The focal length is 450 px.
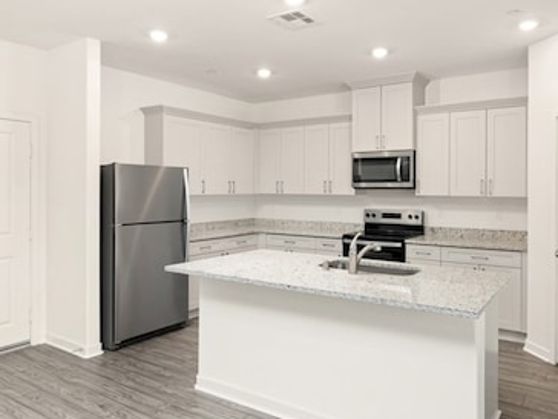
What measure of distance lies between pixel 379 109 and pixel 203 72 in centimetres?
203

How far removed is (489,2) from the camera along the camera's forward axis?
2.87 metres

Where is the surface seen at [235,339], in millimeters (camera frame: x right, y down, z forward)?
(-286, 881, 3120)

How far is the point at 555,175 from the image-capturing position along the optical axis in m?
3.47

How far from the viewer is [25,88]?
165 inches

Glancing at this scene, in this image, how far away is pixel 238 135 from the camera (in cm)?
602

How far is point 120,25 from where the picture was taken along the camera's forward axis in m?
3.54

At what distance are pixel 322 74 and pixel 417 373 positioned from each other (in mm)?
3505

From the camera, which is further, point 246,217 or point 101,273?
point 246,217

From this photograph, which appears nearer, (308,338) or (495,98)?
(308,338)

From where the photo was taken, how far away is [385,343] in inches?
96.1

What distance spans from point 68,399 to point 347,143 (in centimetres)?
385

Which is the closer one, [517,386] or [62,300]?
[517,386]

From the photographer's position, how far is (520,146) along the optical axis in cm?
427

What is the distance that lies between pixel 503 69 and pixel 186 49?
3267 millimetres

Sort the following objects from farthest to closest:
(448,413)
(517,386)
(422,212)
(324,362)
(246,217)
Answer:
1. (246,217)
2. (422,212)
3. (517,386)
4. (324,362)
5. (448,413)

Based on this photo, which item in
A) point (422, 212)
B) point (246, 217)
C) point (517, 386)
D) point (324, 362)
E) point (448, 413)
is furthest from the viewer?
point (246, 217)

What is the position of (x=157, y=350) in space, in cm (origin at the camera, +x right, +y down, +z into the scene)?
(-107, 125, 415)

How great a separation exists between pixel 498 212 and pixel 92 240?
4.06 metres

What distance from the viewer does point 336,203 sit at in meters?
5.95

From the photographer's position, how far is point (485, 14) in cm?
309

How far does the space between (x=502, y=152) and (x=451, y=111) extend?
69 cm

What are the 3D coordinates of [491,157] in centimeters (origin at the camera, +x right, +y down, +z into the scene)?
(220, -54, 445)
